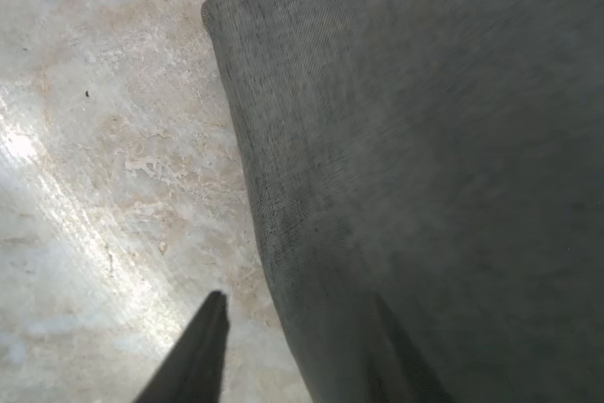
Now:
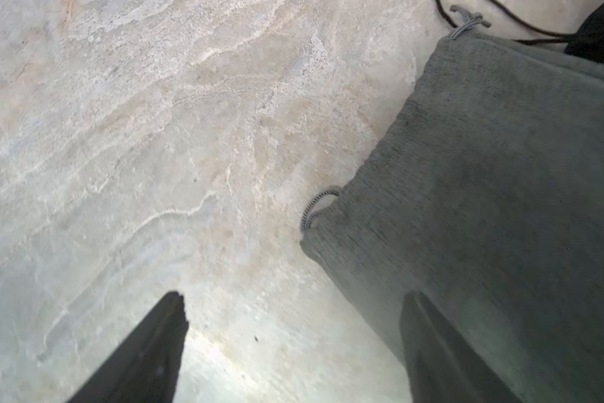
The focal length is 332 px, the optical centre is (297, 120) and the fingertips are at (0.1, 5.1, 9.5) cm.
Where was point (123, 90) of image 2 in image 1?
out of view
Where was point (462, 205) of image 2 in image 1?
[400, 45]
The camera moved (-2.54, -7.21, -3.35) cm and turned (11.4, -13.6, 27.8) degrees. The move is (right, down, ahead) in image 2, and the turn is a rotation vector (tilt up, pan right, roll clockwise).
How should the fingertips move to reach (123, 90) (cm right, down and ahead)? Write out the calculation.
In image 1: out of view, so can't triangulate
Estimated depth ≈ 28.1 cm
Right of the camera = (x − centre x) × depth ÷ focal length = (123 − 297) × 28.1 ÷ 332 = -14.7 cm
Down from the camera = (y − centre y) × depth ÷ focal length = (90 − 120) × 28.1 ÷ 332 = -2.5 cm
From the fingertips = (right, down, depth) − fingertips = (-14.7, -2.5, 28.1) − (0.1, 5.1, 9.5) = (-14.8, -7.6, 18.6) cm
Would the fingertips close on that exact spot? no
